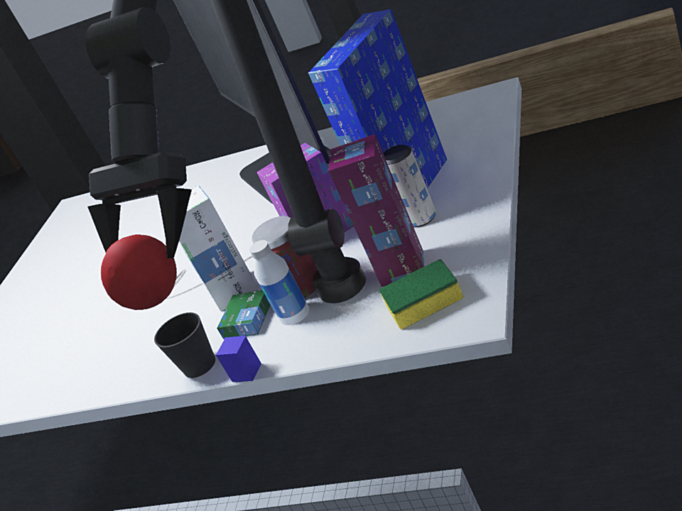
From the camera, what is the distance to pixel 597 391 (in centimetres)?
192.6

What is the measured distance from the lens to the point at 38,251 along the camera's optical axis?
80.49 inches

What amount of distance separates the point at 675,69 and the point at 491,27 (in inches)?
43.39

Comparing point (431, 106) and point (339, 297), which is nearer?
point (339, 297)

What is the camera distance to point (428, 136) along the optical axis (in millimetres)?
1629

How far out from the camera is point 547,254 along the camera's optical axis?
235.4cm

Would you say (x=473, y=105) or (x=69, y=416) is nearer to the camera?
(x=69, y=416)

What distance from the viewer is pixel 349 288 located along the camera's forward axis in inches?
56.64

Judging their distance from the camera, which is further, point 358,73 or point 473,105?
point 473,105

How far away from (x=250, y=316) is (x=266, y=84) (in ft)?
1.232

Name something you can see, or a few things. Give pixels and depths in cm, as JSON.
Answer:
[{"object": "sponge", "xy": [421, 294], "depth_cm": 132.9}, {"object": "can", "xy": [410, 184], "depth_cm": 149.3}]

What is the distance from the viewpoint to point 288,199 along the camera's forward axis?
1390 mm

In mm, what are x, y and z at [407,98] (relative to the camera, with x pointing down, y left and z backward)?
(-266, -112, -1571)

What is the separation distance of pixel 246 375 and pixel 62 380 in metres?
0.395

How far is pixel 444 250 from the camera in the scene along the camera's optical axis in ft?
4.787

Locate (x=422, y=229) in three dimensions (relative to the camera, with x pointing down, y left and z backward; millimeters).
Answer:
(-43, -134, -1532)

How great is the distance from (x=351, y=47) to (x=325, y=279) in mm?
366

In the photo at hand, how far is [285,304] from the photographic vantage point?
1.434 metres
